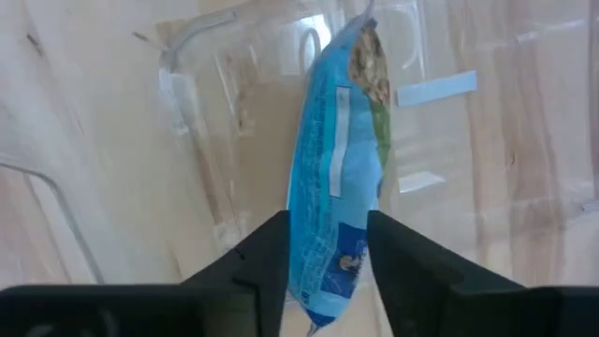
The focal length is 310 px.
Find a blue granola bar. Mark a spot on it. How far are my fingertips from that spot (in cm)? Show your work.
Where the fingertips would meet: pixel (329, 222), depth ≈ 10.9 cm
Blue granola bar: pixel (333, 149), depth ≈ 11.7 cm
Forward = object depth - fingertip depth = 11.7 - 10.9 = 0.8 cm
Right of the fingertips ≈ 0.2 cm
Down from the fingertips ≈ -2.7 cm
Distance = √(forward² + right² + down²) = √(0.8² + 0.2² + (-2.7)²) = 2.8 cm
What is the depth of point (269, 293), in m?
0.069
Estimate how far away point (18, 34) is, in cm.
12.7
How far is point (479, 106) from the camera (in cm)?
15.0
